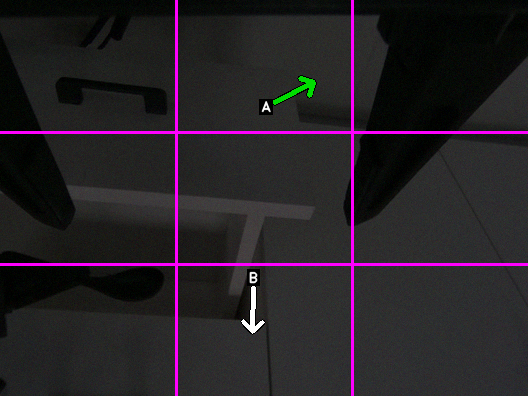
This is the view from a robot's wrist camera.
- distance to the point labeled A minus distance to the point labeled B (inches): 13
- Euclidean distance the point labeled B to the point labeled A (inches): 21
